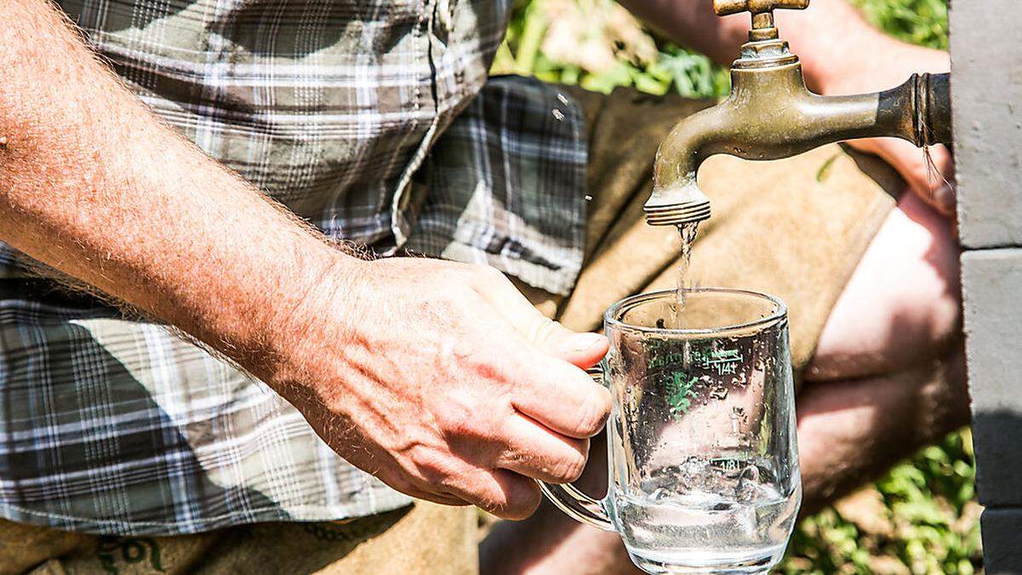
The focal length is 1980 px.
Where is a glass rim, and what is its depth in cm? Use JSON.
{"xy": [701, 330], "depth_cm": 74.8}
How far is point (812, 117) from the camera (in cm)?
75.1
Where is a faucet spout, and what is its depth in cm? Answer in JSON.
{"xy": [786, 129], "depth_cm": 75.7}
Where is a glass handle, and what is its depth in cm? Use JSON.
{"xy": [576, 497], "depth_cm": 82.1}
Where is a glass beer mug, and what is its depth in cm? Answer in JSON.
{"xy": [696, 434], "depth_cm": 77.4}
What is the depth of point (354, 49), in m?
0.936
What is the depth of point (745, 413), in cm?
77.2
